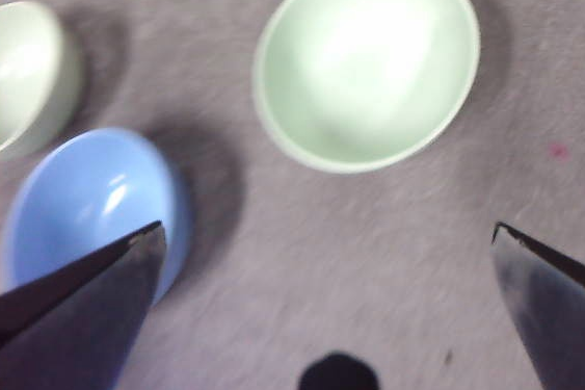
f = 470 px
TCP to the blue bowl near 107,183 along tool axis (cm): 22
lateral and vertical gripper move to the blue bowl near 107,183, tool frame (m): 0.17 left; 0.09 down
